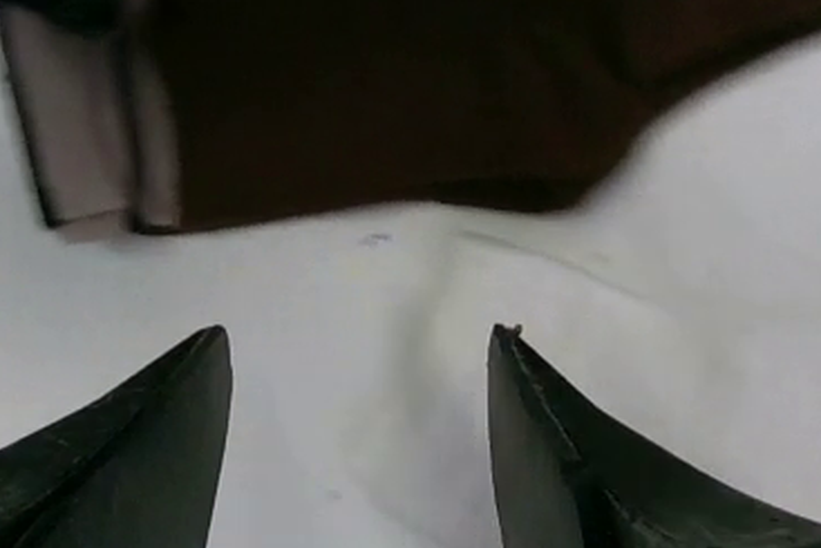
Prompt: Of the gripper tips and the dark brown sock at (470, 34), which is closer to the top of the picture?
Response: The dark brown sock at (470, 34) is nearer the top of the picture than the gripper tips.

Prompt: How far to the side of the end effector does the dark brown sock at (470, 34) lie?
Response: My estimate is 26 mm right.

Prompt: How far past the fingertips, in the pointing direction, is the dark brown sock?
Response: 108 mm along the approach axis.

